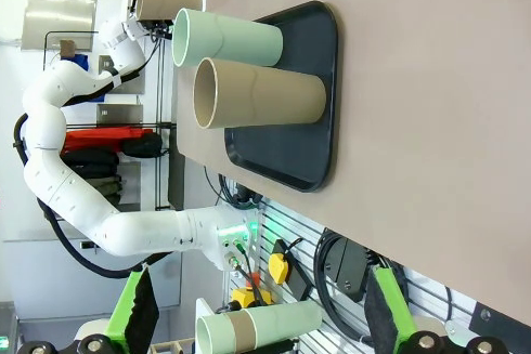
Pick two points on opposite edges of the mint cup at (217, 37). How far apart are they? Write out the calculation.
Real size ≈ 17.2 cm
Opposite edges: (172, 37), (282, 37)
Apparent size = 282 − 172 = 110 px
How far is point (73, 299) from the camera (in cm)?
408.7
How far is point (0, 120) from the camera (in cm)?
372.3
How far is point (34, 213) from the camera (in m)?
4.024
